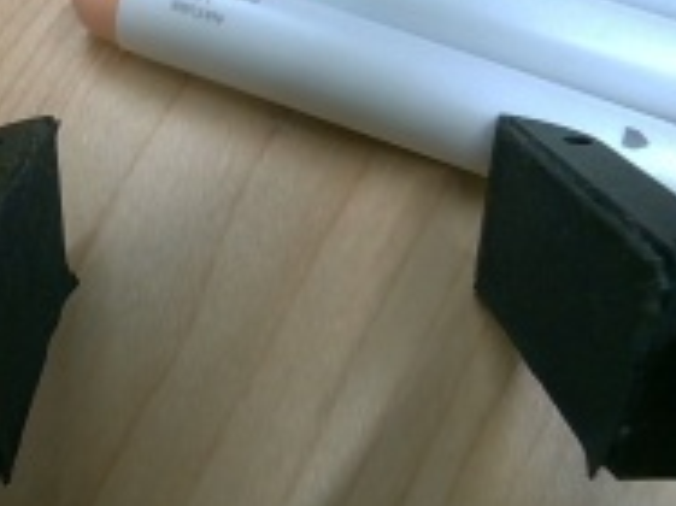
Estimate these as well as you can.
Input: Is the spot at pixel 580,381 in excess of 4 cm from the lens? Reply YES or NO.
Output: YES.
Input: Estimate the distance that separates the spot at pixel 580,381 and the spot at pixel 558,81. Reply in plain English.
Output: Just about 4.2 cm.
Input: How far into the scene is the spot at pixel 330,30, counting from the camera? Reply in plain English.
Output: It's about 10.0 cm away.
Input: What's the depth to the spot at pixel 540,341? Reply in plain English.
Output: 9.0 cm or so.
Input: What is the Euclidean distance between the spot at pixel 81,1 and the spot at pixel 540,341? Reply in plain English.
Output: Looks like 7.8 cm.
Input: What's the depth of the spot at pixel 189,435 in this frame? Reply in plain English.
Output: The spot at pixel 189,435 sits about 9.8 cm away.
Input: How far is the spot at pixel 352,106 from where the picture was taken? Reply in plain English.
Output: I'd estimate 10.3 cm.
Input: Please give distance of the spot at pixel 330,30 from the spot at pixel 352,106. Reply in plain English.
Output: Roughly 1.0 cm.
